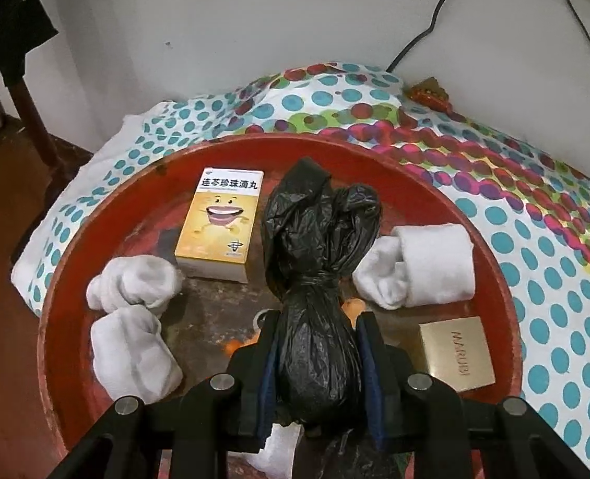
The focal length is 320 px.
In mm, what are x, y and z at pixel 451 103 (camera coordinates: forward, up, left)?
(387, 195, -219)

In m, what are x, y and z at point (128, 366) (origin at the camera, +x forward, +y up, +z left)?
(0.148, -0.068, 0.091)

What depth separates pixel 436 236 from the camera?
0.644 ft

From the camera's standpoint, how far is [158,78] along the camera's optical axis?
0.619 m

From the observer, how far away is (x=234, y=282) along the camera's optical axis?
0.759 ft

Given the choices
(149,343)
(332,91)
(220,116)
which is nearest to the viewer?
(149,343)

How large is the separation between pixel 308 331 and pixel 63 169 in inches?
43.12

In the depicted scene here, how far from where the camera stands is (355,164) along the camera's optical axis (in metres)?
0.269

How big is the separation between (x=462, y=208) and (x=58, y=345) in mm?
359

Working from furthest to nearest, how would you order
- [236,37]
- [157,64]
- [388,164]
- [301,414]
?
[157,64] → [236,37] → [388,164] → [301,414]

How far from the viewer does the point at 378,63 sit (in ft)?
1.309

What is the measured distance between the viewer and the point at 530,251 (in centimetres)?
25.2

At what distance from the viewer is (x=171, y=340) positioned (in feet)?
0.666

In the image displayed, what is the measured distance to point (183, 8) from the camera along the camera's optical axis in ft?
1.490

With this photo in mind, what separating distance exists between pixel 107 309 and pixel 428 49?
1.481 feet

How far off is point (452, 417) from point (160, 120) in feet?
2.141

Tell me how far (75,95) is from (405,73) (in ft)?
3.468

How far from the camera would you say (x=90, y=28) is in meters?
0.579

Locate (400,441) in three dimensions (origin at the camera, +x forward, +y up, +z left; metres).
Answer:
(0.059, -0.046, -0.023)

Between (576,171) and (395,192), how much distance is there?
1.106 ft

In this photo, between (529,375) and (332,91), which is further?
(332,91)

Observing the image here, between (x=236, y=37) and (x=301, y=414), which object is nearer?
(x=301, y=414)

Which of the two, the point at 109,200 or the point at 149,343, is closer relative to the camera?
the point at 149,343
